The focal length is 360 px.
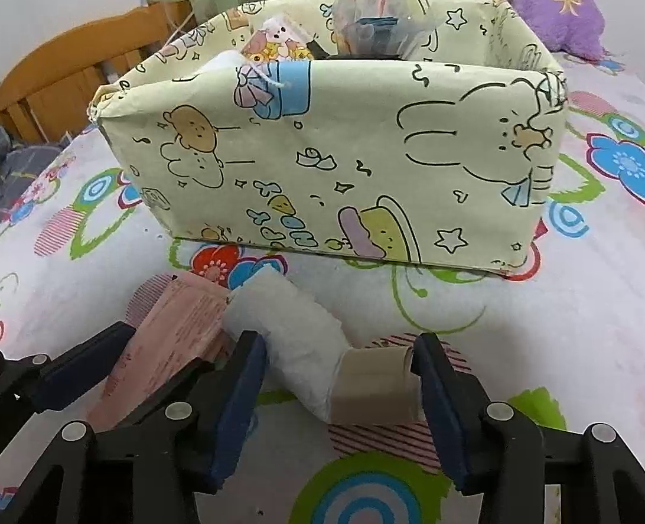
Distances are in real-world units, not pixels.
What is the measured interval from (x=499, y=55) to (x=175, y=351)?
0.700 ft

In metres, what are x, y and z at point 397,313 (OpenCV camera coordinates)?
(0.033, 0.023, 0.155)

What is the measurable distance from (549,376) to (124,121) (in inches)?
8.15

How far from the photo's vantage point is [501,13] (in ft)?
0.495

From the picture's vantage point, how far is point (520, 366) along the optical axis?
0.420 ft

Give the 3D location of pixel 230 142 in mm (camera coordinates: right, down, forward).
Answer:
(-36, -46, 131)

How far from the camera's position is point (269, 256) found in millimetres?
188

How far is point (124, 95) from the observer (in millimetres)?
123

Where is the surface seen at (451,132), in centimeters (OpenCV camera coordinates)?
(4.0, -4.1, 10.4)

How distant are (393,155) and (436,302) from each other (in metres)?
0.070

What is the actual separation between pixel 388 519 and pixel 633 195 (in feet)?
0.772

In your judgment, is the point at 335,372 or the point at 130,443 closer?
the point at 130,443

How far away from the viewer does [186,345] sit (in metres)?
0.139

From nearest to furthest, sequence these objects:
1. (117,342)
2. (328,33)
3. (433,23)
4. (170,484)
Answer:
(170,484) < (117,342) < (433,23) < (328,33)

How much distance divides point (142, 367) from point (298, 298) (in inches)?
2.87

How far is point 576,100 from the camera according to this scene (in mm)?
252

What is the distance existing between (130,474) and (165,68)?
19.3 cm

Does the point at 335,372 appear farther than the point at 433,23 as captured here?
No

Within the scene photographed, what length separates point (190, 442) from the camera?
0.071 metres

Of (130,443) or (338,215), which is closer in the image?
(130,443)

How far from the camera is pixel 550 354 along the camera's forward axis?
0.128m

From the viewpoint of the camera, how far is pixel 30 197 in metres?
0.303

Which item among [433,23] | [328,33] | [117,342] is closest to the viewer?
[117,342]
